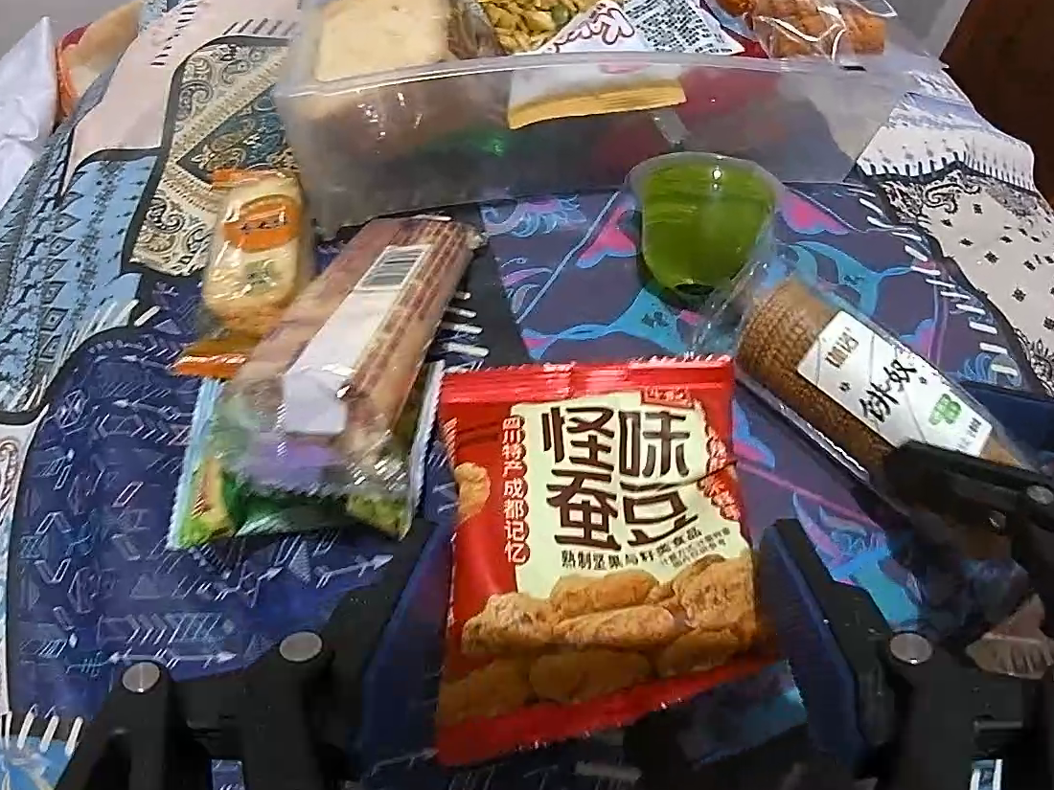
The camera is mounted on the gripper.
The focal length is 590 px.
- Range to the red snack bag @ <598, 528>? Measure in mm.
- 123 mm.
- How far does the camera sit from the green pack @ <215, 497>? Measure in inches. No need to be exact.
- 5 in.
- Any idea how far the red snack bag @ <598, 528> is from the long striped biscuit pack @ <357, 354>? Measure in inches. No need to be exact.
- 3 in.
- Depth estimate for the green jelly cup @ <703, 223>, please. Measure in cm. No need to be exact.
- 19 cm.
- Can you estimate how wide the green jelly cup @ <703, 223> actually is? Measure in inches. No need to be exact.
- 2 in.
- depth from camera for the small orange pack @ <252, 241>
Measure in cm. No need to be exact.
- 17 cm.
